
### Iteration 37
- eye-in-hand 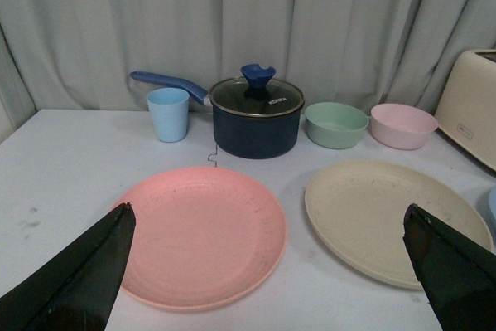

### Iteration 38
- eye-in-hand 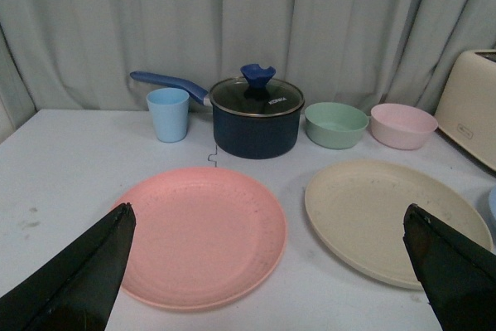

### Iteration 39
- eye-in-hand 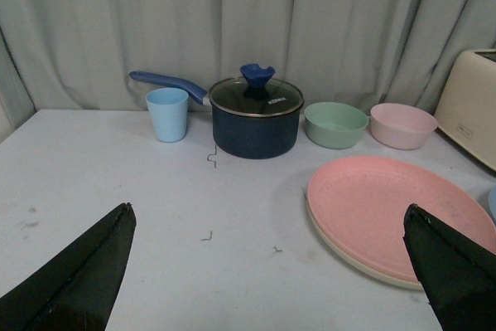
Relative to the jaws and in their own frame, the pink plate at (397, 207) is 23 cm to the right, 25 cm down and 28 cm forward.
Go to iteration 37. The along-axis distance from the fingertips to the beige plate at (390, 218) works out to 26 cm.
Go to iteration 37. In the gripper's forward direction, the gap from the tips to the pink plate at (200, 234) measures 23 cm.
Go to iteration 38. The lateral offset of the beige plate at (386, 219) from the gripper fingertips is 20 cm to the right.
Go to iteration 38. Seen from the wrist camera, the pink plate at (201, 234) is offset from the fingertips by 5 cm to the left.
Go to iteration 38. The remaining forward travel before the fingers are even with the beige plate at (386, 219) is 25 cm.
